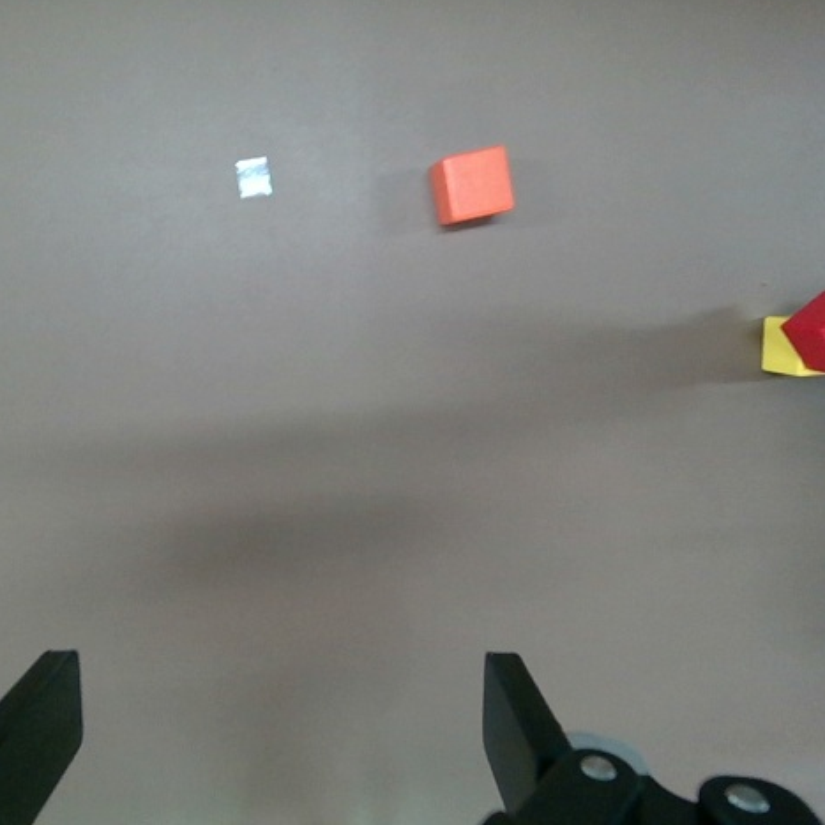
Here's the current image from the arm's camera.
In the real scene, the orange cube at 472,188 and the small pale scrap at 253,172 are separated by 180 mm, point to point.
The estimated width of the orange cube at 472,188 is 61 mm.
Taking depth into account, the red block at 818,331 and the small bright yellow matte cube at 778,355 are 73 mm apart.
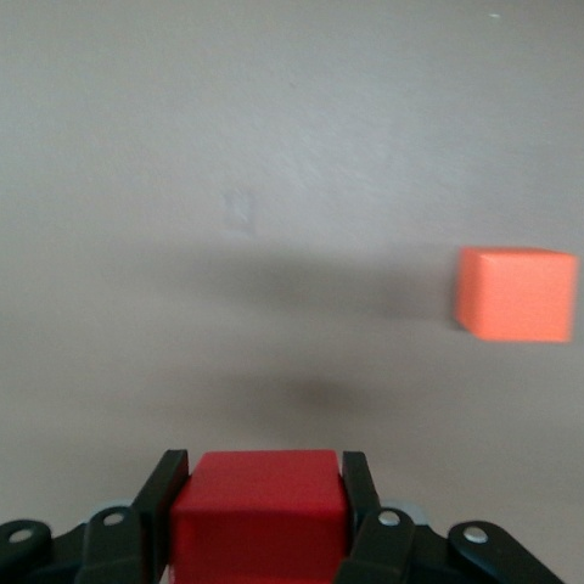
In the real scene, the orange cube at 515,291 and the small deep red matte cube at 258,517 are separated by 201 mm, point to point.
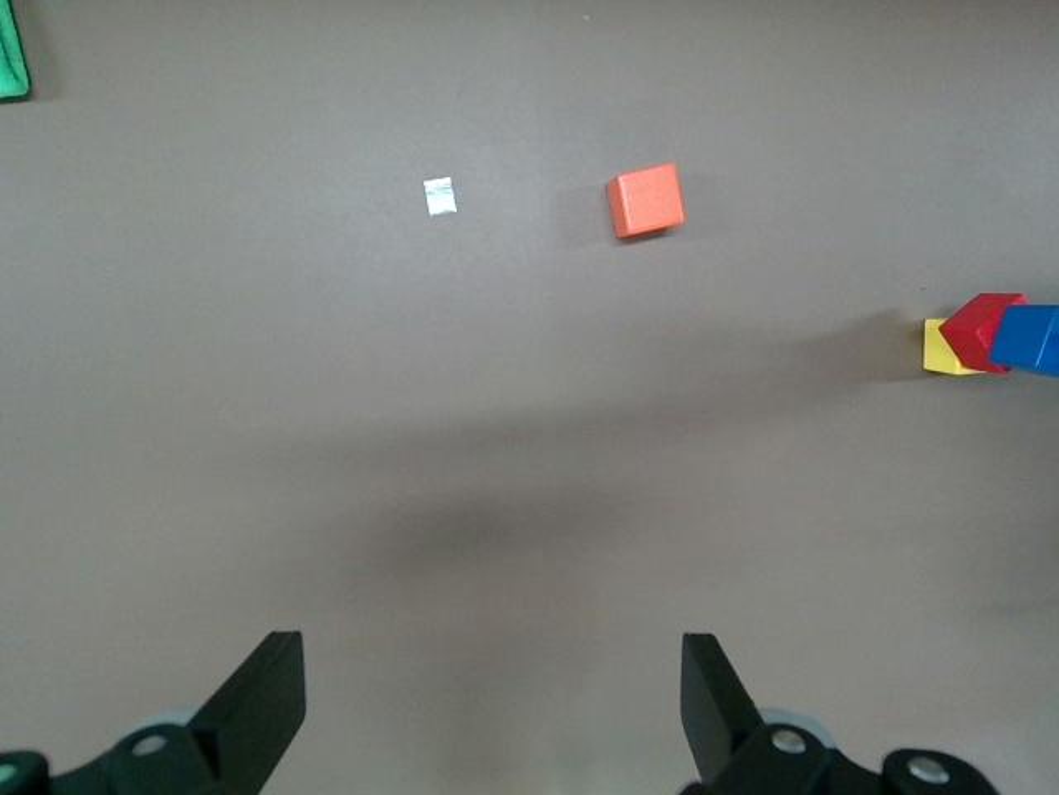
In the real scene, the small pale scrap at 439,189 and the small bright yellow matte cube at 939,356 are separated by 496 mm, point to point.
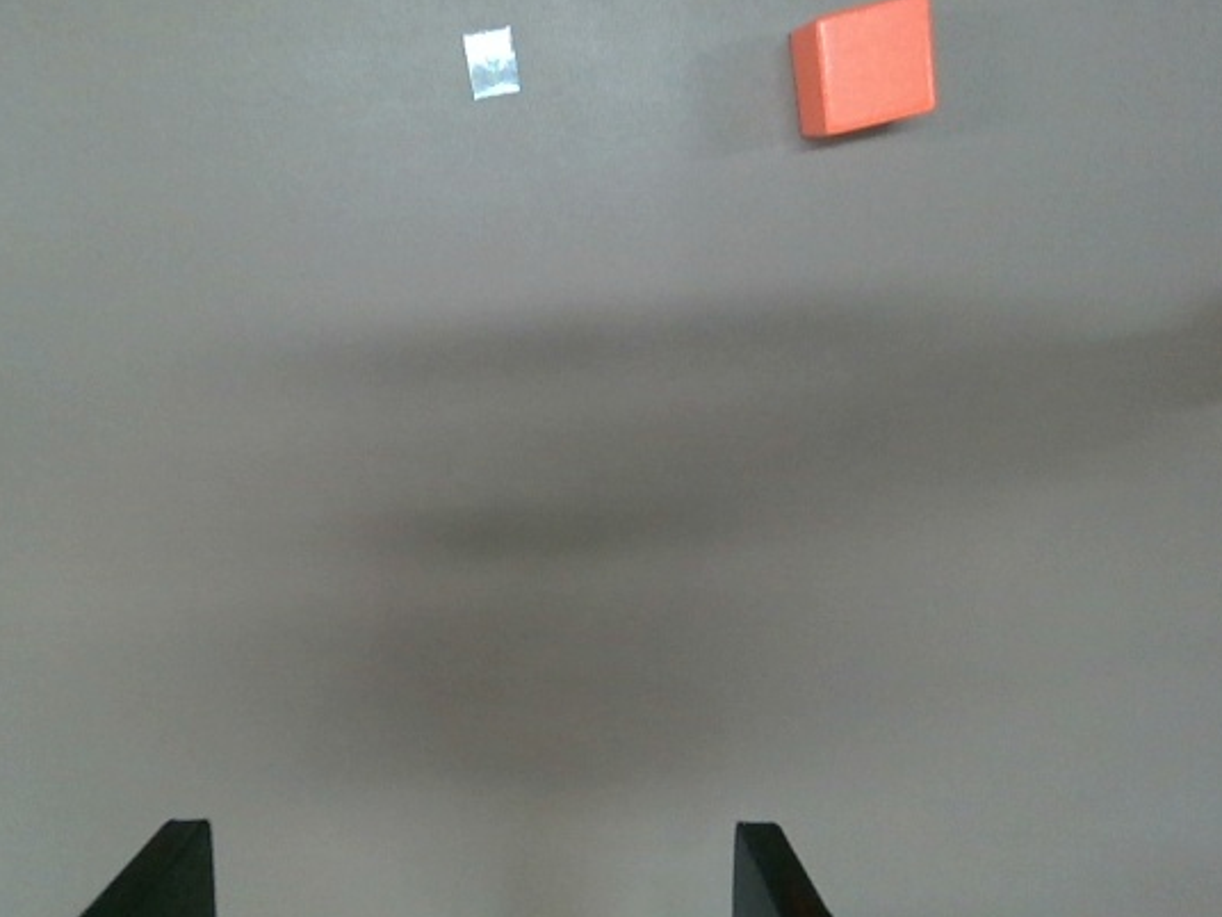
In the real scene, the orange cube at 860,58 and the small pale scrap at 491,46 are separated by 176 mm, point to point.
